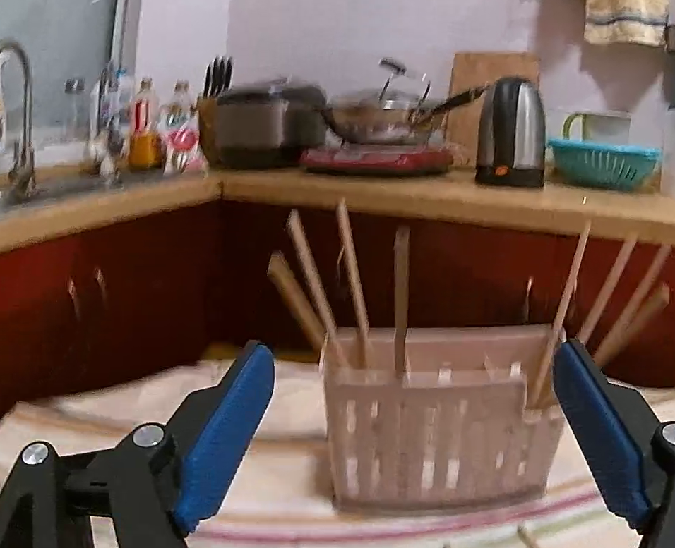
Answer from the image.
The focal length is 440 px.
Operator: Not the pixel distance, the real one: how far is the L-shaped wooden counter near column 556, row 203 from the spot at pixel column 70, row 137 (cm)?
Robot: 136.7
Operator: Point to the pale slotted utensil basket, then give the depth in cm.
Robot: column 436, row 436, 28.4cm
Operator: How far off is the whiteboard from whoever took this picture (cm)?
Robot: Not in this picture.
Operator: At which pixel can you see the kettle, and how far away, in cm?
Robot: column 510, row 139, 75.8cm
